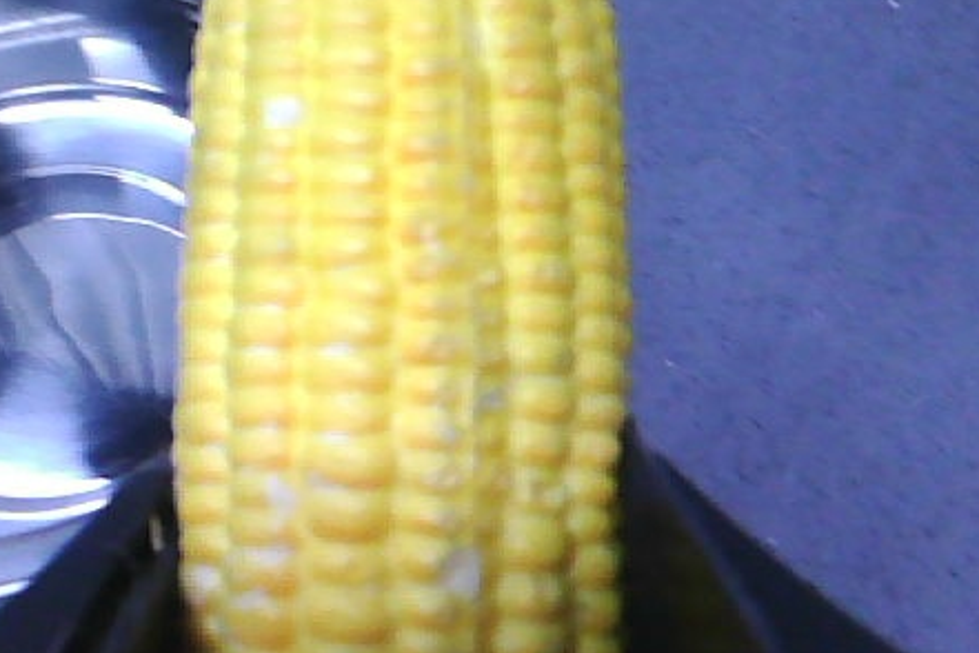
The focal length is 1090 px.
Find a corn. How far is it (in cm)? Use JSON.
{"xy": [407, 303], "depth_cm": 8.9}
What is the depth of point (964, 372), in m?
0.426
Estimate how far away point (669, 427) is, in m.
0.409
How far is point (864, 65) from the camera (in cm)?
51.3
